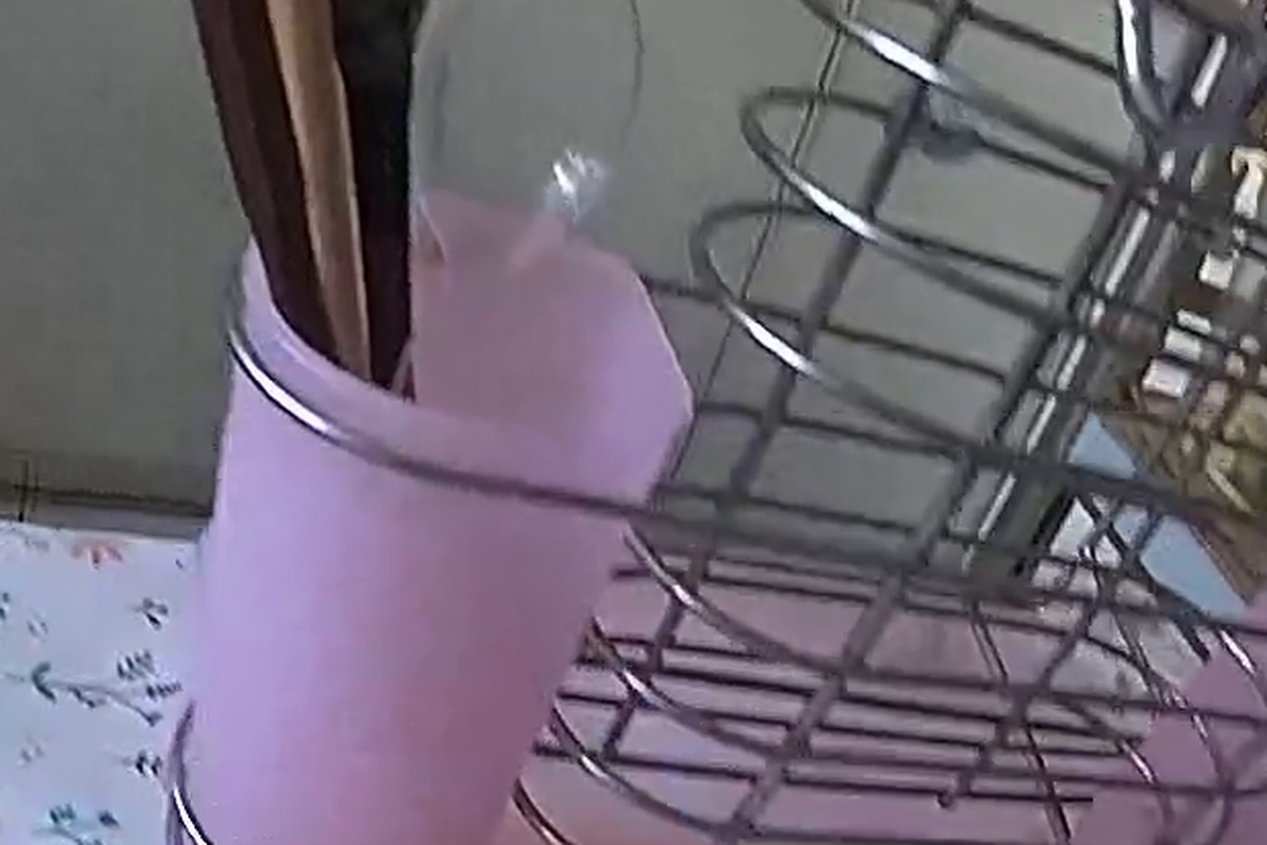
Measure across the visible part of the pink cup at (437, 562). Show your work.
Physical size: about 5.5 cm
Edge pixels: (210, 528), (603, 588)
Size in the image = sqrt((603 - 210)^2 + (588 - 528)^2) = 398 px
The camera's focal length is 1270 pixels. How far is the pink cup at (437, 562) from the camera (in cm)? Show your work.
Distance = focal length * physical size / size in the image = 1270 * 5.5 / 398 = 17.6 cm
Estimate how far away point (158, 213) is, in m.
0.95
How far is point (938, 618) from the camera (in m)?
0.37
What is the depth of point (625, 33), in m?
0.92
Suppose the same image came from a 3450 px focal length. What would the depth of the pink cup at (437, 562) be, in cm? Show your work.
Distance = focal length * physical size / size in the image = 3450 * 5.5 / 398 = 47.7 cm
